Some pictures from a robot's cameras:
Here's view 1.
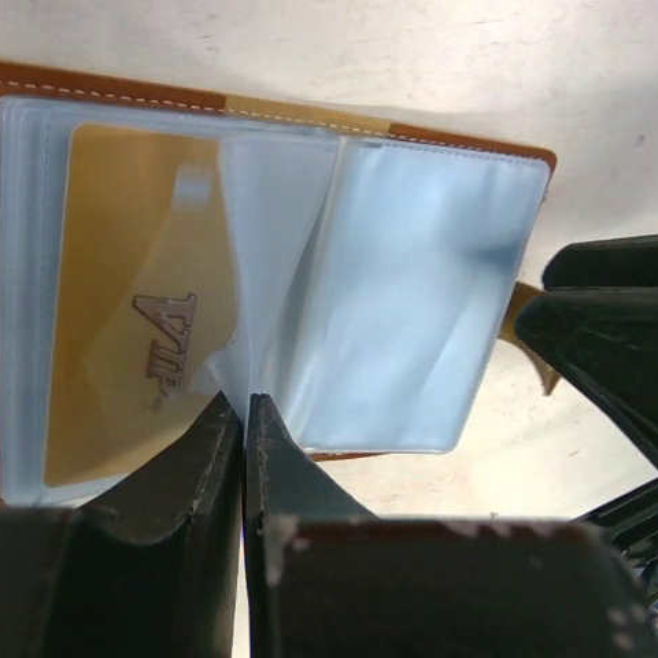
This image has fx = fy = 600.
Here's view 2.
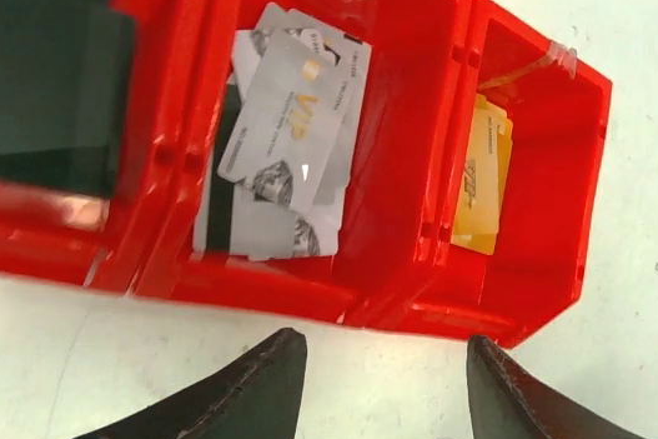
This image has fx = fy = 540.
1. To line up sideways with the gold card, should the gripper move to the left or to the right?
right
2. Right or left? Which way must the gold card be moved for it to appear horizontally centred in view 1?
right
